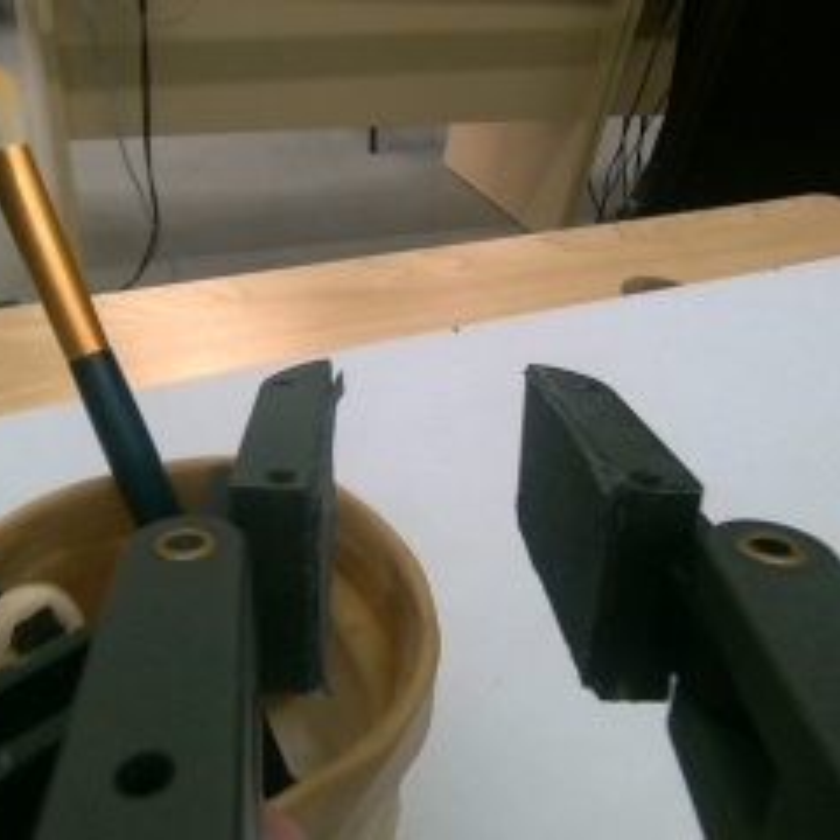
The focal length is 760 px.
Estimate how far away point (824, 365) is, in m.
0.329
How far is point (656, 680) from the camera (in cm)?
8.2
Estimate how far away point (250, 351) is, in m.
0.329
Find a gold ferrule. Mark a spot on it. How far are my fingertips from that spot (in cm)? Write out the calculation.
Where the fingertips would meet: pixel (420, 433), depth ≈ 11.2 cm
Gold ferrule: pixel (12, 169), depth ≈ 11.8 cm
Forward = object depth − fingertip depth = 11.8 − 11.2 = 0.6 cm
Right of the fingertips ≈ -6.3 cm
Down from the fingertips ≈ -4.1 cm
Distance = √(forward² + right² + down²) = √(0.6² + (-6.3)² + (-4.1)²) = 7.5 cm
